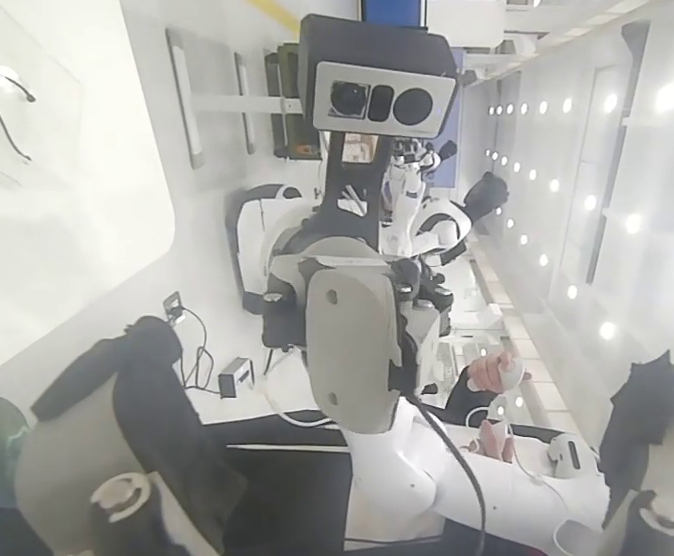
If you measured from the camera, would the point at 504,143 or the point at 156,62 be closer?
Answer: point at 156,62
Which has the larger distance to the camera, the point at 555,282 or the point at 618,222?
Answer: point at 555,282
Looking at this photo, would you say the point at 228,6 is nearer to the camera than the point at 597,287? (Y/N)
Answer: Y
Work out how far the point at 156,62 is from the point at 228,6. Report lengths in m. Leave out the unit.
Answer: 0.95
